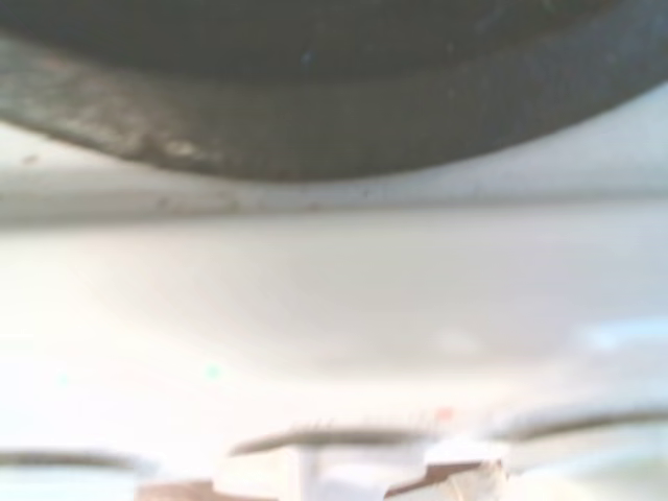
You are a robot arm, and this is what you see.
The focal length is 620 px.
The depth of pixel (601, 341) is 9.9 centimetres.
The range from the camera to pixel (396, 167) is 9.5 centimetres.
By my estimate, pixel (73, 113) is 9.4 centimetres from the camera.
In this image, the depth of pixel (510, 161) is roughly 10.0 centimetres.
The range from the camera to pixel (6, 286) is 8.9 centimetres.
From where the picture was taken, pixel (518, 292) is about 9.5 centimetres away.
Pixel (46, 77) lies at roughly 9.2 centimetres from the camera.
